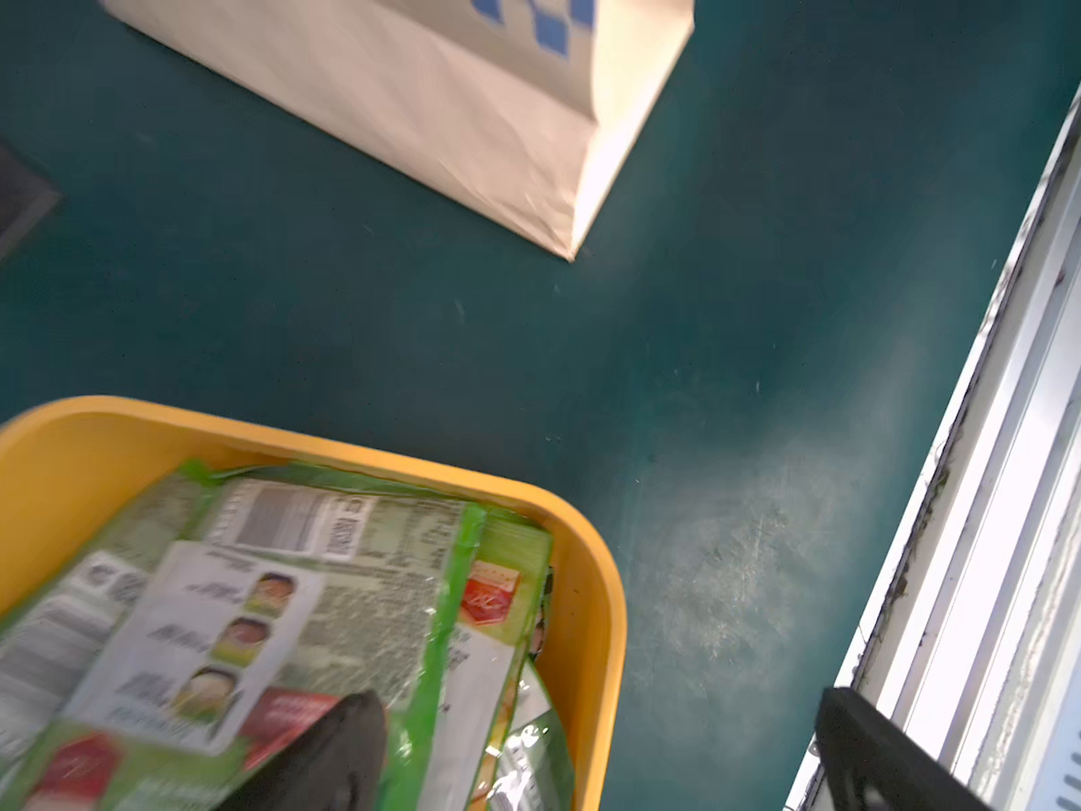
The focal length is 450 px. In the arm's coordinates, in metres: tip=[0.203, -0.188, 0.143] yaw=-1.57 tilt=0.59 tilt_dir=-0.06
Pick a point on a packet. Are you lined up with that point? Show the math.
Packet: at (505, 584)
Where the gripper would land: (596, 604)
Gap right in the picture ≈ -0.035 m
Gap up in the picture ≈ 0.005 m
Picture right, in the arm's axes = (cos(yaw), sin(yaw)) = (cos(-1.57), sin(-1.57)) = (0.001, -1.000)
Picture up, in the arm's axes = (-sin(yaw), cos(yaw)) = (1.000, 0.001)
Move = gap right * picture right + gap up * picture up = -0.035 * (0.001, -1.000) + 0.005 * (1.000, 0.001) = (0.005, 0.035) m
Goal = tip + move = (0.203, -0.188) + (0.005, 0.035) = (0.208, -0.153) m
Distance to move = sqrt(0.005^2 + 0.035^2) = 0.035 m
Lined up (within 0.02 m)? 0.035 >= 0.02, so no
